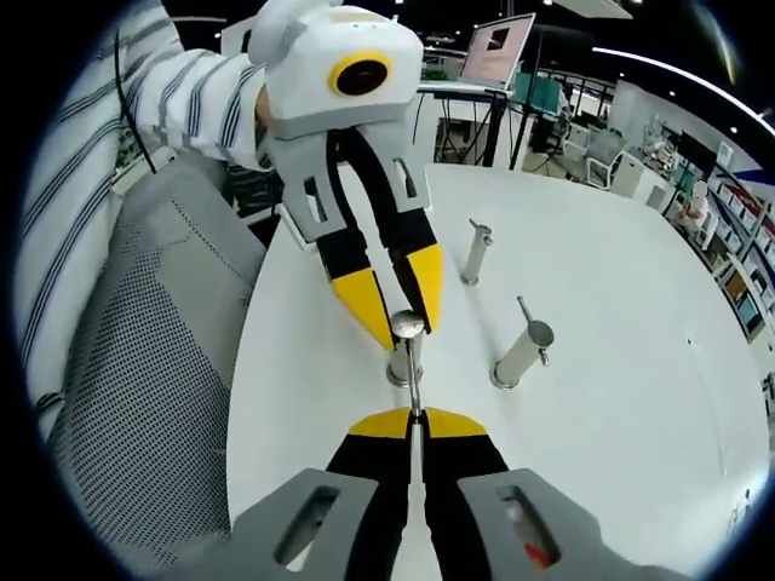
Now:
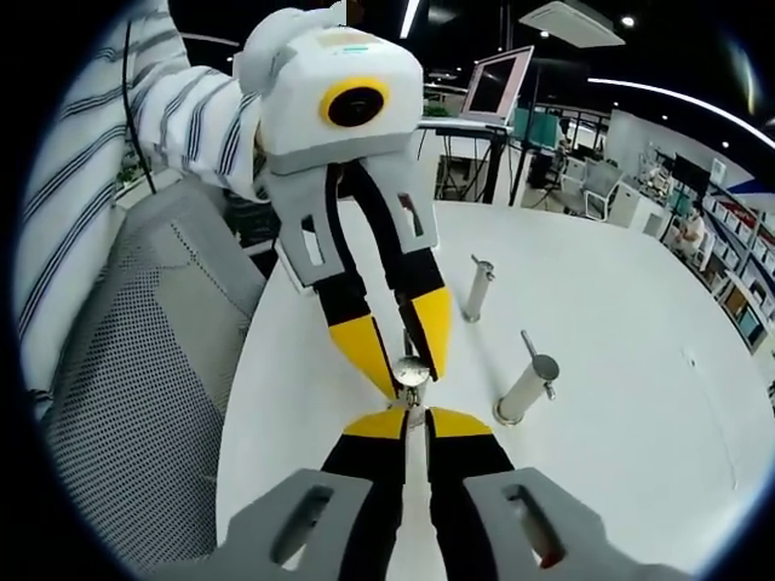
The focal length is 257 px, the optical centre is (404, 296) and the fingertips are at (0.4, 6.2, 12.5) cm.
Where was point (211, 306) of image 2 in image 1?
[213, 276]
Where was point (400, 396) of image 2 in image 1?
[398, 348]
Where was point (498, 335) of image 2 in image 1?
[495, 300]
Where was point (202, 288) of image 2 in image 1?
[204, 259]
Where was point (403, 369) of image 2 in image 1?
[400, 323]
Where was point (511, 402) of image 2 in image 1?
[507, 366]
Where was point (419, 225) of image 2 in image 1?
[413, 188]
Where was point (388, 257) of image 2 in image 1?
[382, 217]
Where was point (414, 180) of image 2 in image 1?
[410, 146]
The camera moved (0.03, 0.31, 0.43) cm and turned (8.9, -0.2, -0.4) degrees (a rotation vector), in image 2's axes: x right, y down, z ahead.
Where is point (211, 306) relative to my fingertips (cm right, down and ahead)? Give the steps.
Match in image 1: (213, 276)
Lens distortion: too large to triangulate
Estimated depth: about 20.0 cm
Right of the camera: about -19.0 cm
Down from the camera: about 1.0 cm
From the fingertips = (right, down, depth) - fingertips = (-19.0, 1.0, 20.0) - (0.4, 6.2, 12.5) = (-19.4, -5.2, 7.5) cm
Between the fingers? no
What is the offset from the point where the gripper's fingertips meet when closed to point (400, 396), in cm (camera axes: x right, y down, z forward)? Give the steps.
Match in image 1: (398, 348)
Lens distortion: small
With the camera's turn undone = (398, 348) rotated by (-8.9, 0.2, 0.4) degrees = (398, 391)
Shift in y = 391 - 396 = -5 px, too small to triangulate
Estimated depth: about 15.6 cm
Right of the camera: about -0.2 cm
Down from the camera: about 6.4 cm
From the fingertips = (right, down, depth) - fingertips = (-0.2, 6.4, 15.6) - (0.4, 6.2, 12.5) = (-0.6, 0.2, 3.1) cm
Between the fingers? no
